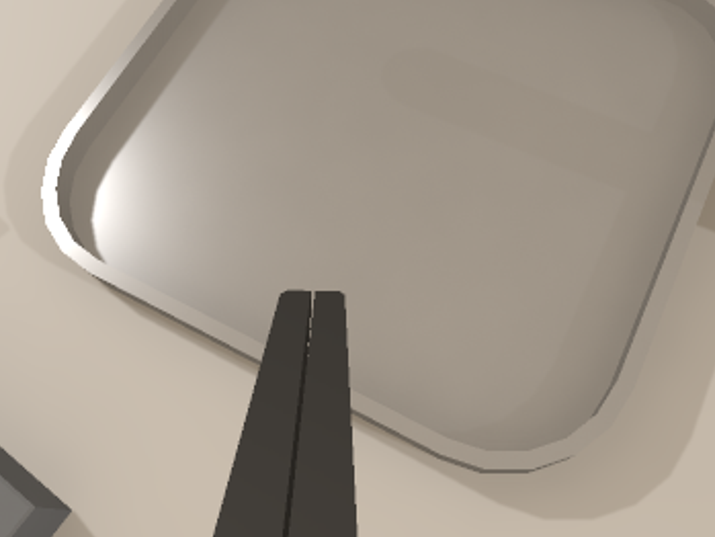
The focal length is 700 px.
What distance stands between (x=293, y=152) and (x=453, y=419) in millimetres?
101

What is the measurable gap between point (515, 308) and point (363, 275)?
0.047m

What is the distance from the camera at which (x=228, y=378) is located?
21.2 cm

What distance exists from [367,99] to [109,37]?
4.12 inches

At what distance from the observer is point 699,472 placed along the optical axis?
0.191 metres

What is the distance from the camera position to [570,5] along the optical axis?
9.68 inches

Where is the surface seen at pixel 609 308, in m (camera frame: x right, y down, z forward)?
(0.074, 0.012, 0.206)

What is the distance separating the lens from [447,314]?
210 mm

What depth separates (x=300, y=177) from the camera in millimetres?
231

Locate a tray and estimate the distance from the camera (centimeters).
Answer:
(414, 156), 23.0 centimeters

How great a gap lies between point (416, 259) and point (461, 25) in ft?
0.298

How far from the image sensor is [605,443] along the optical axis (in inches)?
7.70

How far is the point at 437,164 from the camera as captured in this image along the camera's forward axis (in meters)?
0.228

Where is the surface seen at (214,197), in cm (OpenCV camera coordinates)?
(-4.7, -2.3, 23.1)

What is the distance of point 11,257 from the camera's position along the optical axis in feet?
0.767
